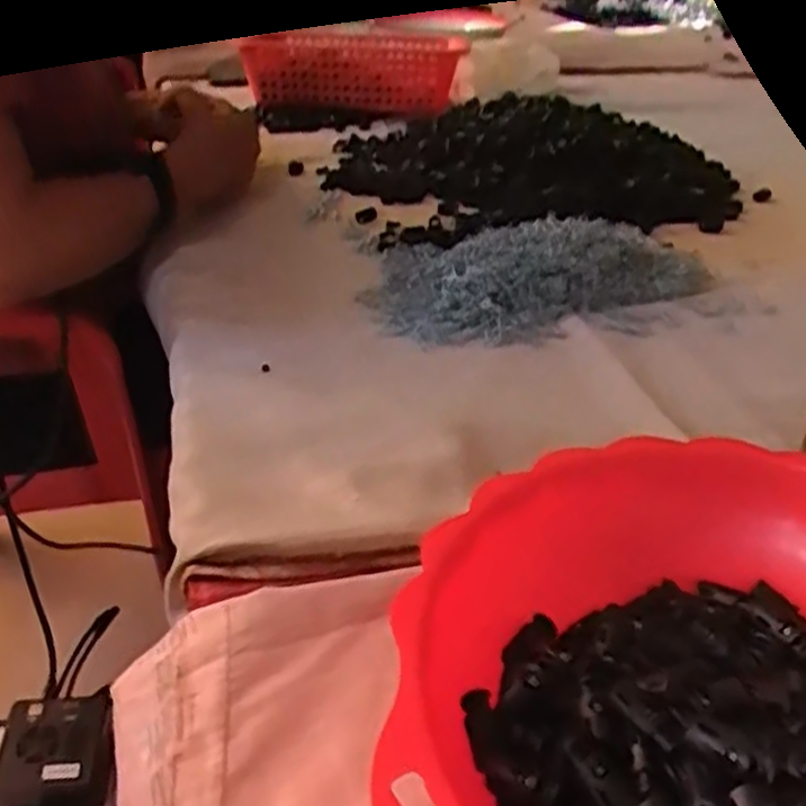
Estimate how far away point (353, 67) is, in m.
1.002
